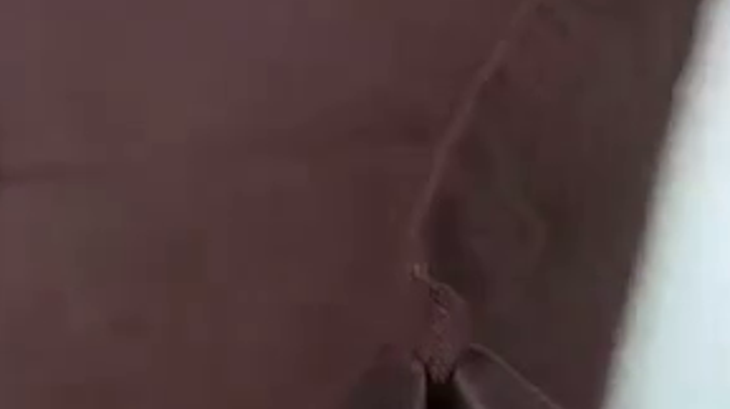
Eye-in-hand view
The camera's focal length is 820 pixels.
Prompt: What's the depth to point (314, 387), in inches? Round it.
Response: About 7 inches.

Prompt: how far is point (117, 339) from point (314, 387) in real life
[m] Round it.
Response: About 0.05 meters.

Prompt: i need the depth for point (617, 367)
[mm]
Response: About 169 millimeters.

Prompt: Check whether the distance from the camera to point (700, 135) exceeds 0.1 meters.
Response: Yes.

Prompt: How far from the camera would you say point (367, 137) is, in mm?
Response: About 193 millimeters.

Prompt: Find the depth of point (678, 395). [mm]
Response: About 165 millimeters.

